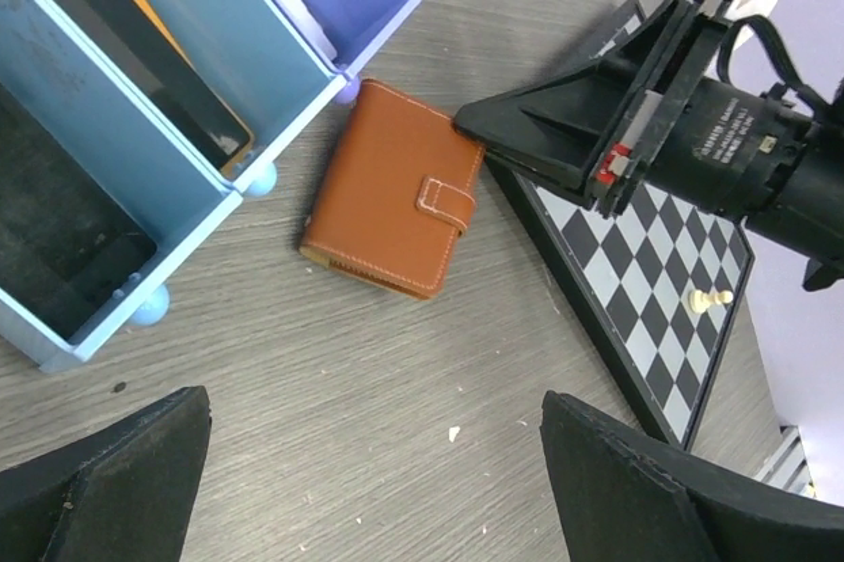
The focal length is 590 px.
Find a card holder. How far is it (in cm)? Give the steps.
Pixel: (390, 220)
Edge pixels: (364, 279), (434, 110)
Size in the image = sqrt((434 - 364)^2 + (279 - 110)^2) = 183 px
Real size ≈ 10.1 cm
Depth = focal length * real size / size in the image = 590 * 10.1 / 183 = 32.6 cm
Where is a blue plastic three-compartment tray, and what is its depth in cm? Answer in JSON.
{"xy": [266, 68], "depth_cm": 24.8}
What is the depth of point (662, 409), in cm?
47.4
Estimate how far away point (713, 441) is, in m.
0.57
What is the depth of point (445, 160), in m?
0.32
